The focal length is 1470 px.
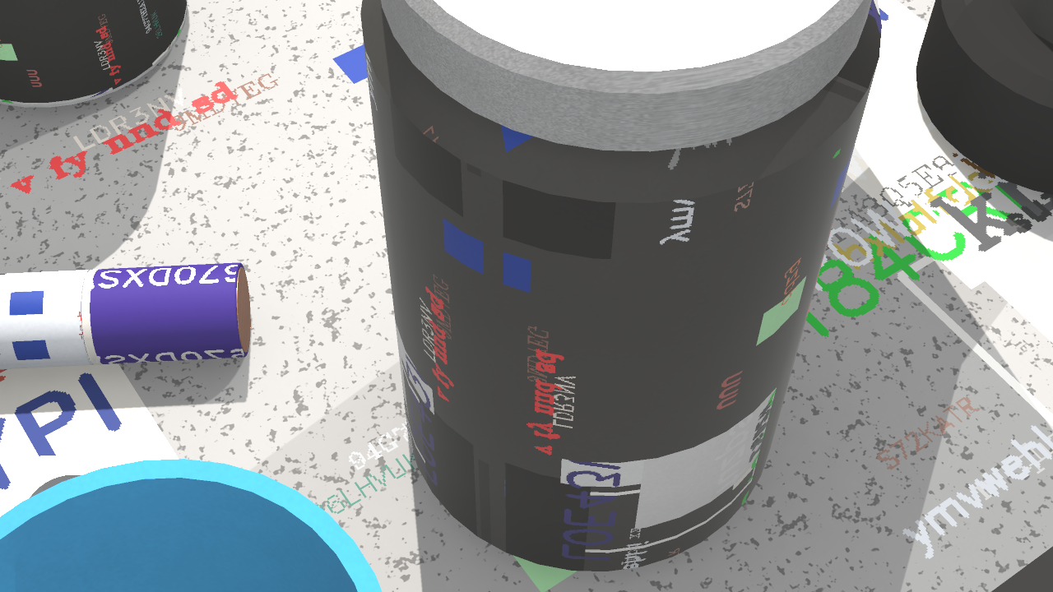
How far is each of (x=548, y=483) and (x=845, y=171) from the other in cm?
8.0

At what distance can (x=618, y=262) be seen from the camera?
8.31 inches

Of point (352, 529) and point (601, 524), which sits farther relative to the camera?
point (352, 529)

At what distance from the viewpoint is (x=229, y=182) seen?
360mm

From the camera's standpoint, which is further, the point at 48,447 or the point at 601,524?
the point at 48,447

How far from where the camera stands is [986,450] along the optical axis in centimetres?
31.7

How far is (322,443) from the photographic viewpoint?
0.317 meters

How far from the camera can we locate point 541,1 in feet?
0.639

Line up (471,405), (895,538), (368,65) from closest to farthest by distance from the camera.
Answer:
(368,65) → (471,405) → (895,538)

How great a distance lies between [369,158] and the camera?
0.365 metres

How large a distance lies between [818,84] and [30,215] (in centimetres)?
22.0

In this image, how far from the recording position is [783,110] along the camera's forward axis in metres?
0.199

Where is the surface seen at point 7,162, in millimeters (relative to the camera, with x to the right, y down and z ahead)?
(-128, -33, 363)

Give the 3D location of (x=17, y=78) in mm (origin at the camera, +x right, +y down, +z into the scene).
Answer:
(-125, -53, 360)

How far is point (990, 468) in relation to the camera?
31.4 cm

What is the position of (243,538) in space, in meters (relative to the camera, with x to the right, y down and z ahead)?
(-0.041, 0.035, 0.213)

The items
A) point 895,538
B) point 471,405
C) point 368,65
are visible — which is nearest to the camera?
point 368,65

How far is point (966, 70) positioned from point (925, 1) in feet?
0.197

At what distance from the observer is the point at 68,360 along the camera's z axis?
31.8cm

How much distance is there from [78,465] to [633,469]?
0.116 m

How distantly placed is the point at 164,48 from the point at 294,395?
0.110 metres

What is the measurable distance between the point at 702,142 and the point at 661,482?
8.8 centimetres
